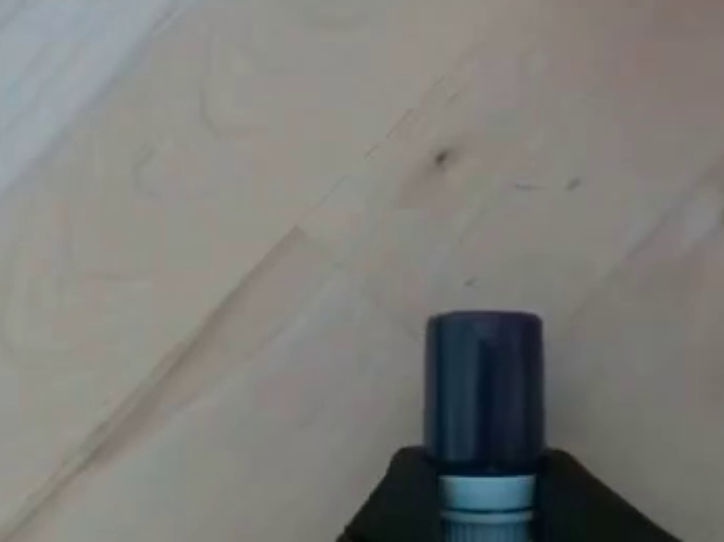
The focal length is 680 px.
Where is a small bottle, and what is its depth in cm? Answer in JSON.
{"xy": [483, 342], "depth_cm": 8.8}
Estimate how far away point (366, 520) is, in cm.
7.9
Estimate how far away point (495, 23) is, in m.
0.107
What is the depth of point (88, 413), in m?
0.107
